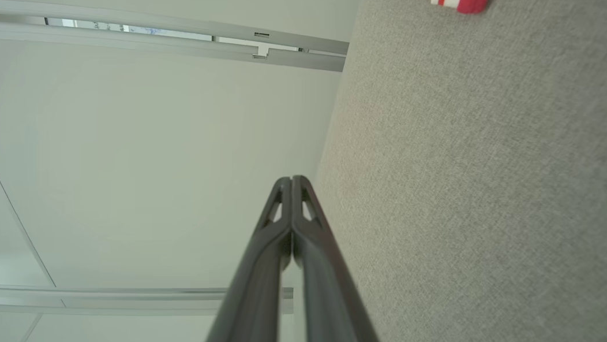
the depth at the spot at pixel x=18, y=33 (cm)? Around 56.3cm.
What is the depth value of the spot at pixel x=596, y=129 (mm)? 119mm.
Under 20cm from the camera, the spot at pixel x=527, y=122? Yes
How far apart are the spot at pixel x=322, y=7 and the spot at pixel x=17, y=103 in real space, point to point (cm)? They're about 80.6cm apart.
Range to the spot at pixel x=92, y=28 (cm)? Roughly 58.5cm.
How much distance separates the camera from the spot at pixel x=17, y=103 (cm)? About 64.4cm.
